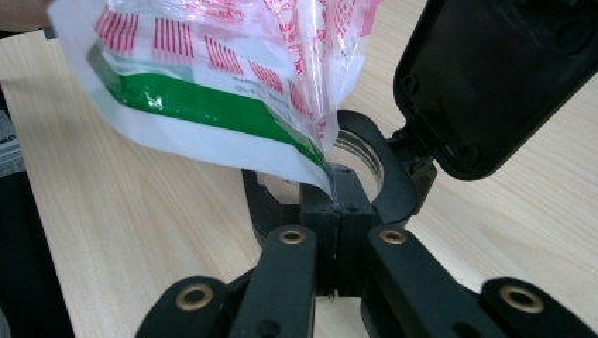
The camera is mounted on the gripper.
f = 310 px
Which object, the spot at (586, 231) or the black collar @ (395, 175), has more distance to the camera? Answer in a sentence.

Of the spot at (586, 231) and the black collar @ (395, 175), the one farther from the camera is the spot at (586, 231).

The spot at (437, 255) is how far from the camera? Measure in centimetres. Answer in a sentence.

The camera's distance to the spot at (437, 255) comes out to 20.4 cm.

The spot at (155, 200) — depth? Measure in centimetres. Answer in a sentence.

Looking through the camera, the spot at (155, 200) is about 22.4 cm away.

What depth does the camera see the spot at (395, 217) at? Measure in centimetres. Answer in a sentence.

The spot at (395, 217) appears at a camera distance of 12.5 cm.

